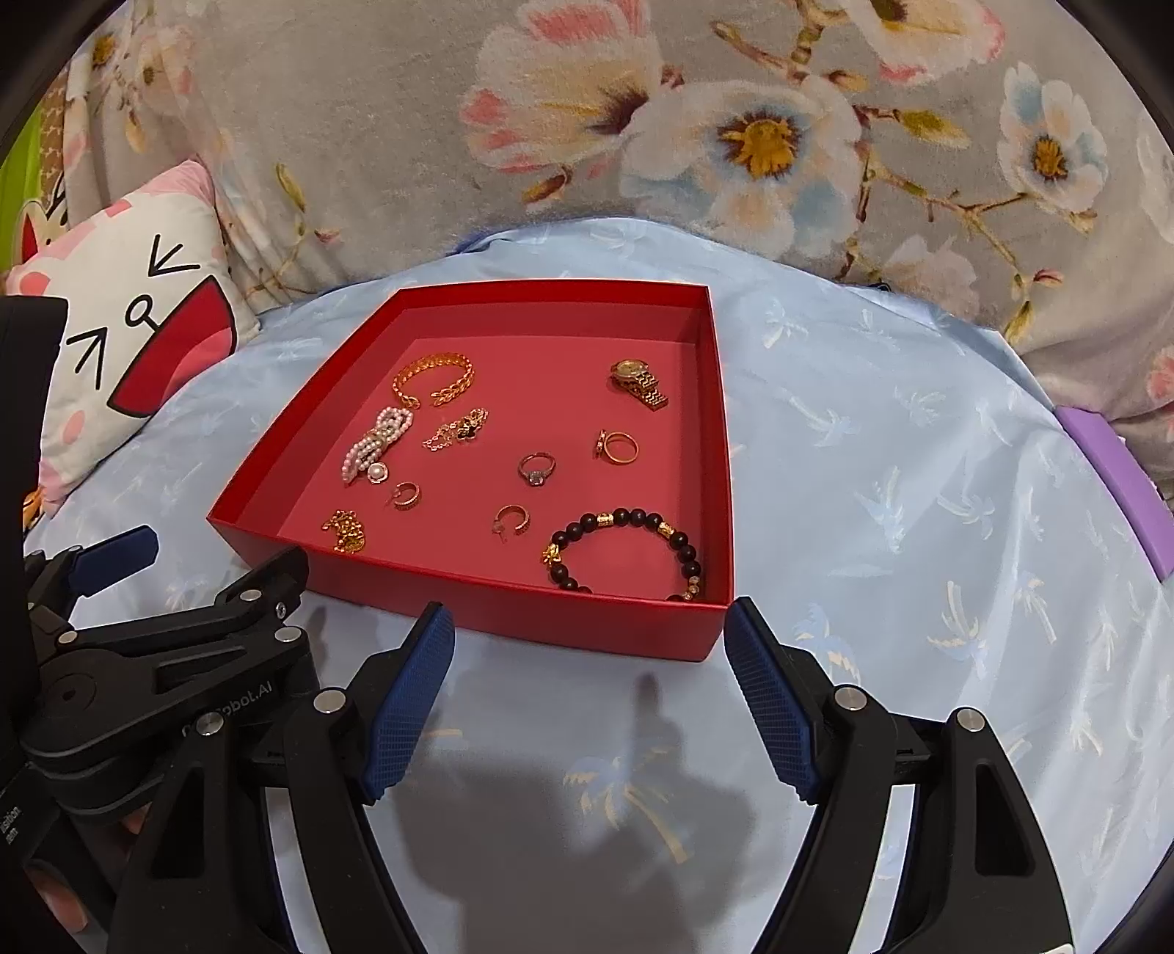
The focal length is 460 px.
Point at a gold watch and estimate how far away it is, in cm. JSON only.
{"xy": [639, 382], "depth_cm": 27.0}
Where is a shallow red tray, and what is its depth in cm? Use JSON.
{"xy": [514, 613], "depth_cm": 15.9}
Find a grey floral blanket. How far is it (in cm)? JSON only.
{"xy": [514, 147], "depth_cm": 31.6}
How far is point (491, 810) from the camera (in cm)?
13.1
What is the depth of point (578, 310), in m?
0.315
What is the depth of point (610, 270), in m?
0.352
